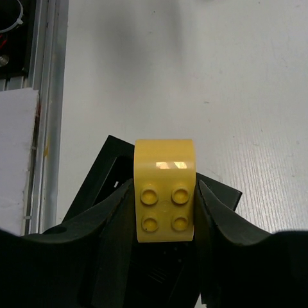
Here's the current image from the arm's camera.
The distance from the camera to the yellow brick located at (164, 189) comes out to 129 mm.
